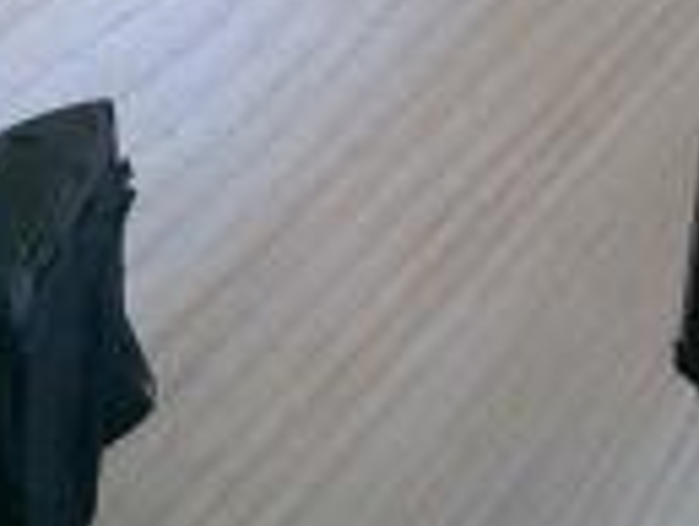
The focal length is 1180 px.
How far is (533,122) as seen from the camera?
7.68 inches

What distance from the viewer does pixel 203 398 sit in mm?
162

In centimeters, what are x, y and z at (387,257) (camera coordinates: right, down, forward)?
(0.5, -0.1, 17.8)

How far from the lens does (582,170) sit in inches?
7.73

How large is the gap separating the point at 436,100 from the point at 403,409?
0.165 feet

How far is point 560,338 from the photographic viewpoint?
0.186 metres

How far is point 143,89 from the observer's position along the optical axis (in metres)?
0.171

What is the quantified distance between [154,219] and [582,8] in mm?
88

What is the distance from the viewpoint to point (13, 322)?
0.073 metres

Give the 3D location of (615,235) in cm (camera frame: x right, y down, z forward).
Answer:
(4.3, -0.5, 19.5)

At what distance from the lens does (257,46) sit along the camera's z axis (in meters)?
0.180

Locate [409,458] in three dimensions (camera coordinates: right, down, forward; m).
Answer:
(0.008, 0.028, 0.171)

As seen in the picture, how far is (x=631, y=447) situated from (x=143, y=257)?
80 mm

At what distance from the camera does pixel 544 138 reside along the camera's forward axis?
19.5 cm

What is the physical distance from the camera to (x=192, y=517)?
0.516 ft
